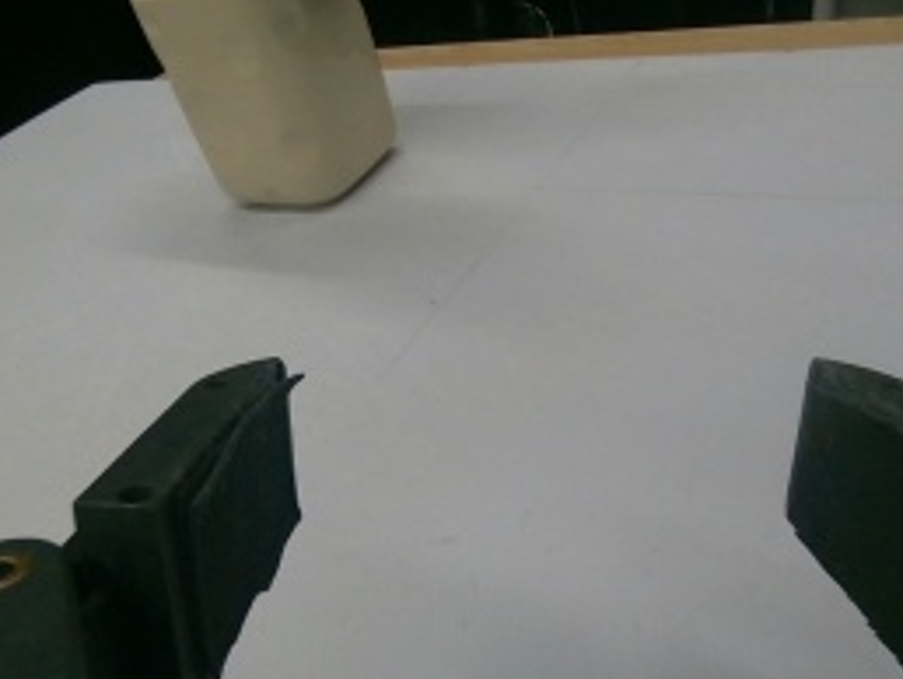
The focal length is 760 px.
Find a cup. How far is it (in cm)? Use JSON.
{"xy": [274, 89], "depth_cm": 33.5}
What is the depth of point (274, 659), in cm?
19.2
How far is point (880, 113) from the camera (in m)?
0.33
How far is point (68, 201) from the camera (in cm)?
47.3
